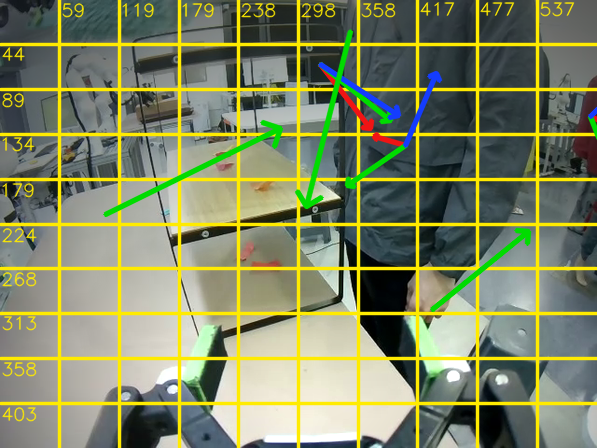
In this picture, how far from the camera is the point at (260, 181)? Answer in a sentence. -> That's 463 mm.
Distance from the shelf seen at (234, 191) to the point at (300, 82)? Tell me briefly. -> Just about 5362 mm.
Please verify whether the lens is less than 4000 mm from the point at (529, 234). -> yes
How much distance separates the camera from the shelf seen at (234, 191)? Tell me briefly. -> 435 mm, roughly.
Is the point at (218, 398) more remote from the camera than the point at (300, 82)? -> no
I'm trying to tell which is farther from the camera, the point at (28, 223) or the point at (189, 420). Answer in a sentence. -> The point at (28, 223) is further away.
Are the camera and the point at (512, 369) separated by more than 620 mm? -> yes
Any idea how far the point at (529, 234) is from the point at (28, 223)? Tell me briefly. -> Approximately 3656 mm.
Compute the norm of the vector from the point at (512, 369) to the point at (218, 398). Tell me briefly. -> Best guess: 926 mm.
